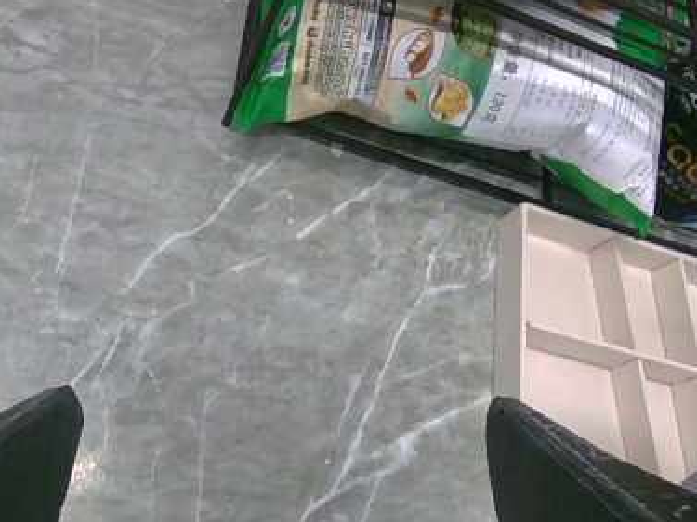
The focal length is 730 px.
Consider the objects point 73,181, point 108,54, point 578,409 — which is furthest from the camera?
point 578,409

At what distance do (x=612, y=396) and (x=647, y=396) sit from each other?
3.0 cm

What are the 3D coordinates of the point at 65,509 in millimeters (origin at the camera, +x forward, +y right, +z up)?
(315, -128, -113)

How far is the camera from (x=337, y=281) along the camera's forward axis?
16.36 inches

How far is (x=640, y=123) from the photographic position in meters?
0.41

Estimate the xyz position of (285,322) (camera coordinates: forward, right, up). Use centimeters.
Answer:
(39.3, -3.5, -3.4)

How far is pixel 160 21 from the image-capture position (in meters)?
0.44

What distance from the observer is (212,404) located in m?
0.36

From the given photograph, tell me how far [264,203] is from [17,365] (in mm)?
160

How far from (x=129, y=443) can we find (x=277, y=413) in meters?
0.08

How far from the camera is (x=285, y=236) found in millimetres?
413

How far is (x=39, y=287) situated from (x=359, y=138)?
0.21 metres

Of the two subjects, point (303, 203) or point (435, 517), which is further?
point (303, 203)

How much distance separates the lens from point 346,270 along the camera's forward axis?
0.42 meters

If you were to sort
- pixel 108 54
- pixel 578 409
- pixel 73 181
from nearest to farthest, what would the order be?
pixel 73 181 → pixel 108 54 → pixel 578 409

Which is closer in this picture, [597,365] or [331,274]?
[331,274]

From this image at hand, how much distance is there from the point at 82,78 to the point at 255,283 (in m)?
0.15

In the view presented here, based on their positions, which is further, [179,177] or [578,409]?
[578,409]

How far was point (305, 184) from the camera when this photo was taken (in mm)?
432

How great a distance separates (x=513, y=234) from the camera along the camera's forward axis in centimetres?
45.5

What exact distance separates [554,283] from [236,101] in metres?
0.23

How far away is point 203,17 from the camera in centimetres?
44.9

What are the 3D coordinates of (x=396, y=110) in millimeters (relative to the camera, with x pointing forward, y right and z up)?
(391, 25, 78)
